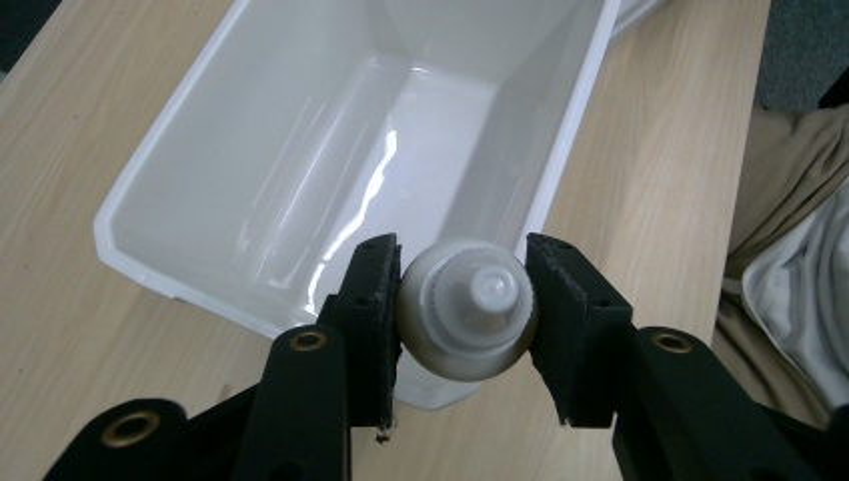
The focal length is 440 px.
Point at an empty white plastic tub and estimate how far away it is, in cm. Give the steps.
Pixel: (151, 175)
Edge pixels: (125, 168), (561, 168)
Size in pixels = 561 - 125 = 436 px
Physical size ≈ 19.7 cm
Depth = focal length · physical size / size in pixels = 440 · 19.7 / 436 = 19.9 cm
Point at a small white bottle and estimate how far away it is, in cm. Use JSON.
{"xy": [465, 309], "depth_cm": 8.1}
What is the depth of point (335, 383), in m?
0.06
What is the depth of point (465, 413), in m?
0.28
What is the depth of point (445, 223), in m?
0.32
